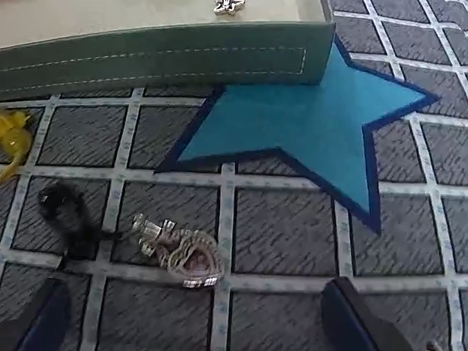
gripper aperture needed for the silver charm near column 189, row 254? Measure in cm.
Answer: 1.7 centimetres
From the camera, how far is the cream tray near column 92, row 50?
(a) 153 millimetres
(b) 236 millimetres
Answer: a
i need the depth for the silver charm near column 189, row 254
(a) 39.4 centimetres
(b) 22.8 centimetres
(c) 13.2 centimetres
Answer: c
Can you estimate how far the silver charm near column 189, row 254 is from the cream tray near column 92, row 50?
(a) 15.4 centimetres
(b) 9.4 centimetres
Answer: b
